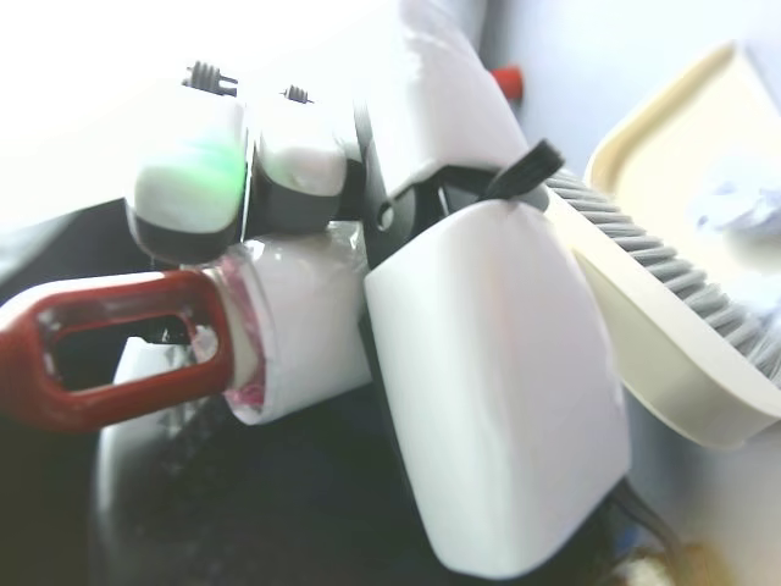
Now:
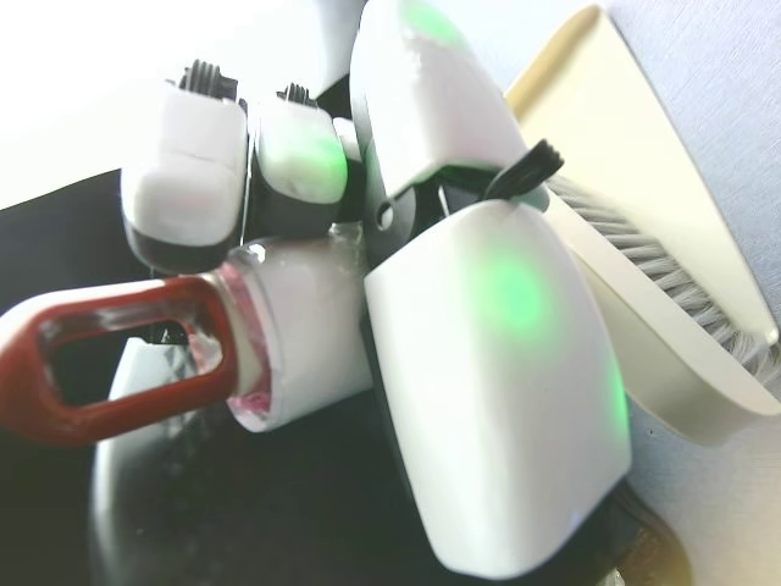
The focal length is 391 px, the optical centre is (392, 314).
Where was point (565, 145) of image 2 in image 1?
[673, 186]
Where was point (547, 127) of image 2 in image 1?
[655, 167]
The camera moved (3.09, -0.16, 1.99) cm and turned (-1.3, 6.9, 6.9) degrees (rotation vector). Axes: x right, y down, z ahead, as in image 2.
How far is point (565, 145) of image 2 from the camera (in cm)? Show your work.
Match in image 1: (673, 186)
Lens distortion: too large to triangulate
Depth ≈ 23.8 cm
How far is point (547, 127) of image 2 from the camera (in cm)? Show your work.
Match in image 1: (655, 167)
Lens distortion: too large to triangulate
Depth ≈ 24.6 cm
